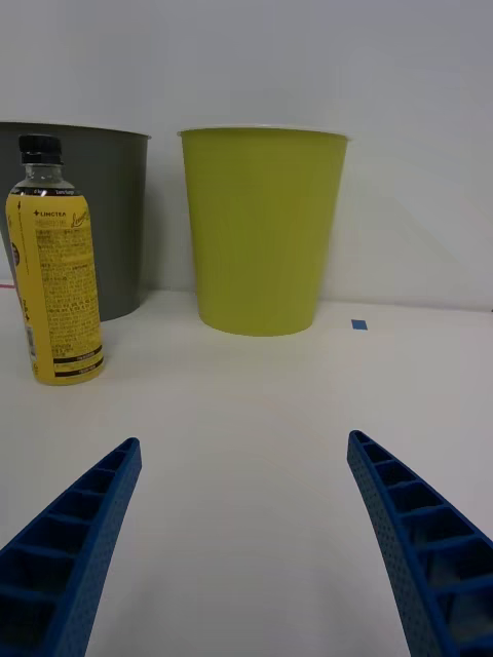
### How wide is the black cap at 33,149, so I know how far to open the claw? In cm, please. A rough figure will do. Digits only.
2

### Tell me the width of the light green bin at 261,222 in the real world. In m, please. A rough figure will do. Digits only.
0.16

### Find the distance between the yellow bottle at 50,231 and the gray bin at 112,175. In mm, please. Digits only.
176

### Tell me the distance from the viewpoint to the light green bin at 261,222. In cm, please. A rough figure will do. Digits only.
43

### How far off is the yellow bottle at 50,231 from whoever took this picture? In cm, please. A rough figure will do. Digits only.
31

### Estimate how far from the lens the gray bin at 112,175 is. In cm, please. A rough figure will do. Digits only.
46

